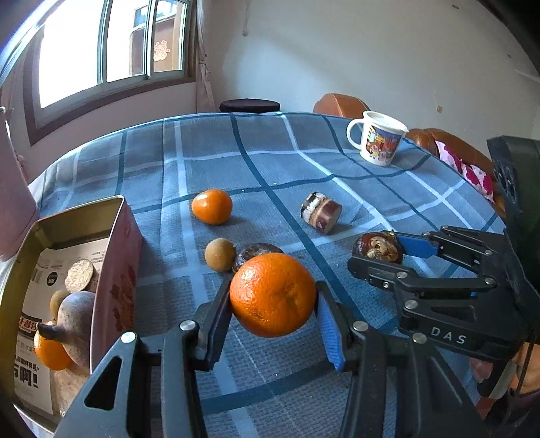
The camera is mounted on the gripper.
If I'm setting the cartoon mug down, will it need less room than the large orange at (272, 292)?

no

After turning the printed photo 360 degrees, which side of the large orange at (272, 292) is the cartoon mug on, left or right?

right

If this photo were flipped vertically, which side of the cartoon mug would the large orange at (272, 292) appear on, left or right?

left

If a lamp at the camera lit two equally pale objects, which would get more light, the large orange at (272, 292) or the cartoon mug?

the large orange

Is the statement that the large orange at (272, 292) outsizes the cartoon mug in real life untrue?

yes

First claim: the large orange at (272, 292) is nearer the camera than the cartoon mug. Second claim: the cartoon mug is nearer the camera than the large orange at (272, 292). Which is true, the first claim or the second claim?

the first claim

